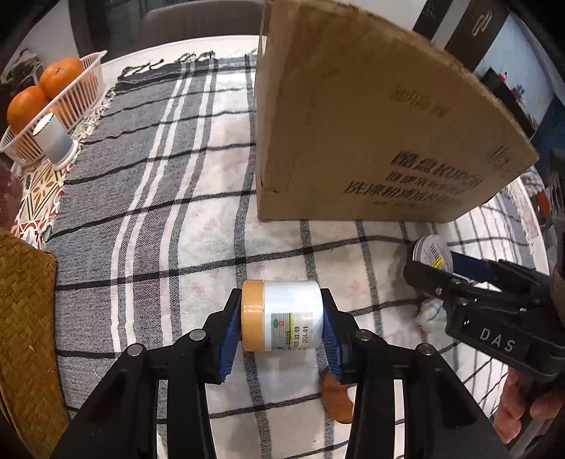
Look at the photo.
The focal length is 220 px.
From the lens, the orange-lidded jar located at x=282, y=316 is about 9.4 cm away.
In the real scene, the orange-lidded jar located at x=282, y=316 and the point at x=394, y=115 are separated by 10.1 cm, point to point.
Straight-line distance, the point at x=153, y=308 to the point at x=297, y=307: 11.0 cm.
